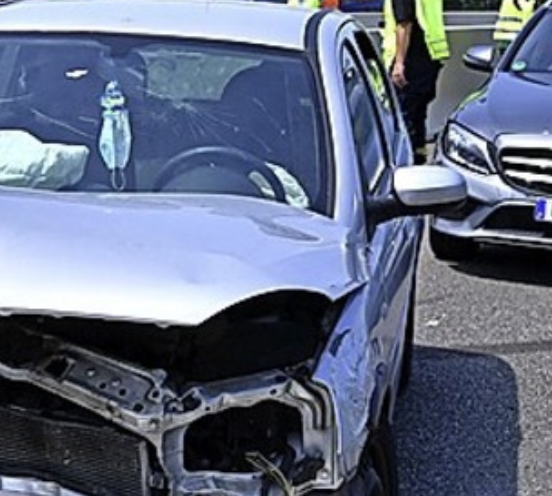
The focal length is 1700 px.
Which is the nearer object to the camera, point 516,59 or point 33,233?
point 33,233

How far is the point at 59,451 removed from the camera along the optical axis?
3.96 metres

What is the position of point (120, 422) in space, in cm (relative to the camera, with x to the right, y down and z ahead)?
(-36, 40, 388)

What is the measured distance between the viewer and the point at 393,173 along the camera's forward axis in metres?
5.80

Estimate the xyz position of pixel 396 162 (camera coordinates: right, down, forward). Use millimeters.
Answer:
(447, -316, 6351)

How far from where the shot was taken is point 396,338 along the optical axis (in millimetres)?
5738

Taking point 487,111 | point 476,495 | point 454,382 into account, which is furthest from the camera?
point 487,111

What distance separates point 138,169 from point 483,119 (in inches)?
209

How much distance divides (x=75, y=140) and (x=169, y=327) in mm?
1383

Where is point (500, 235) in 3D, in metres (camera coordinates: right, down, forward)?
(1.28, -0.07, 9.80)

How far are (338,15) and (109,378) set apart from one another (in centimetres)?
272

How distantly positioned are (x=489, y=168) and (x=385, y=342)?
16.0 ft

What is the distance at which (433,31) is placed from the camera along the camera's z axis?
40.3 feet

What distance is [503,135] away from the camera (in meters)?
9.82

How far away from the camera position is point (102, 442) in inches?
155

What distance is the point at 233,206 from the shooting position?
15.4 feet

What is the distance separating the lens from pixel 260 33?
5.66 meters

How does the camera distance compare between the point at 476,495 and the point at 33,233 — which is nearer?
the point at 33,233

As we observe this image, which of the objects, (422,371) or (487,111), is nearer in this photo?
(422,371)

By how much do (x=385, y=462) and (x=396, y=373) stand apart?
48.6 inches

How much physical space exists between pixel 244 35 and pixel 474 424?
209 centimetres

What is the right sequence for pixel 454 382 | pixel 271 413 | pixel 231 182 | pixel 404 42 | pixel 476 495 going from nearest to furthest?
pixel 271 413 < pixel 231 182 < pixel 476 495 < pixel 454 382 < pixel 404 42

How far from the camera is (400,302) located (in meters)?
5.81
